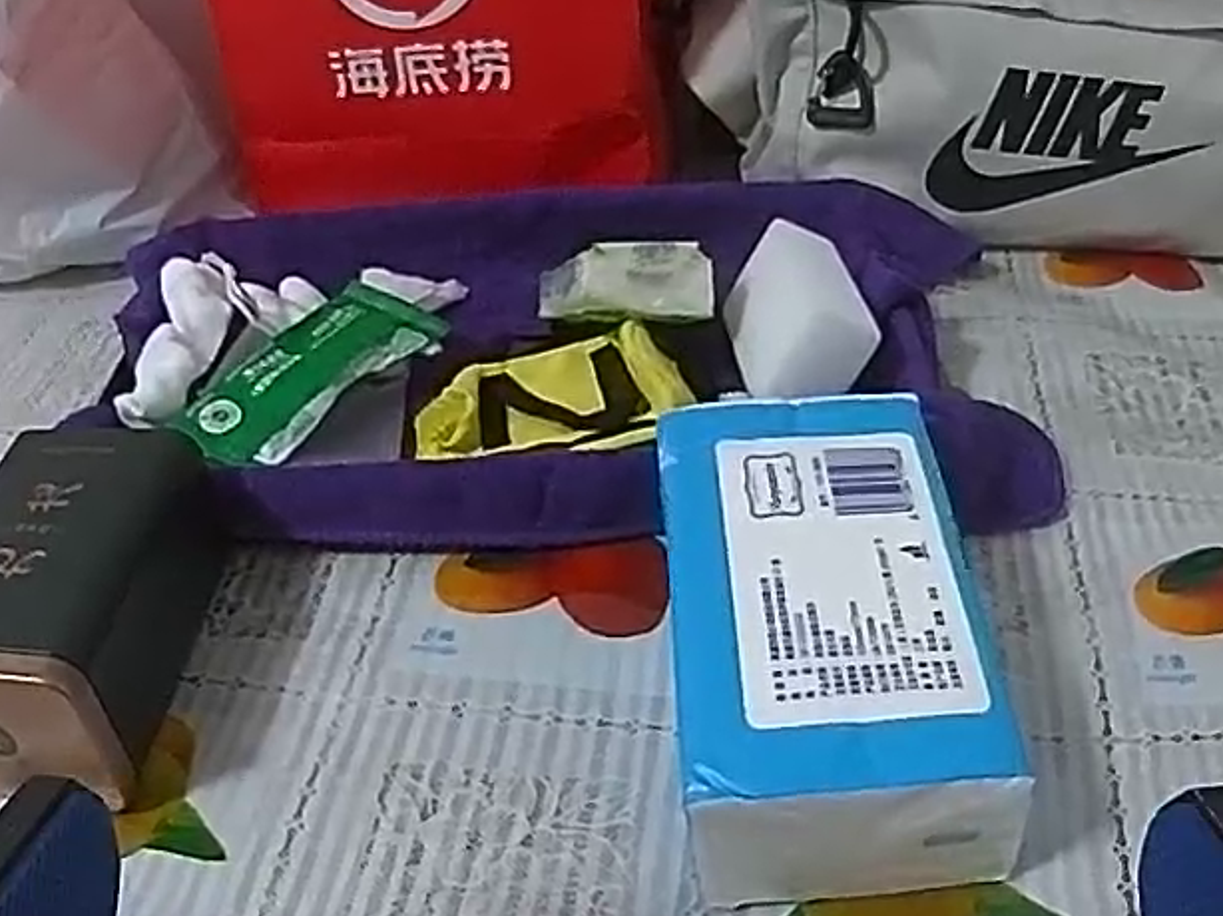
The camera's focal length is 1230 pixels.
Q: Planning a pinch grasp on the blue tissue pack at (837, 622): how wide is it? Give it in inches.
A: Approximately 3.4 inches.
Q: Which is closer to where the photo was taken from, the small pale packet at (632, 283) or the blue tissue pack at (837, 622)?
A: The blue tissue pack.
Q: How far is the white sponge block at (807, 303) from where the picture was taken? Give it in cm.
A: Approximately 44.8 centimetres.
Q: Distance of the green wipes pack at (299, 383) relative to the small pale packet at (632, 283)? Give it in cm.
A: Approximately 13.8 centimetres.
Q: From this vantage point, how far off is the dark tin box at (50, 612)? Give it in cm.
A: Approximately 33.6 centimetres.
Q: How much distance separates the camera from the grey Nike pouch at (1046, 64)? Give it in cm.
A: Approximately 53.5 centimetres.
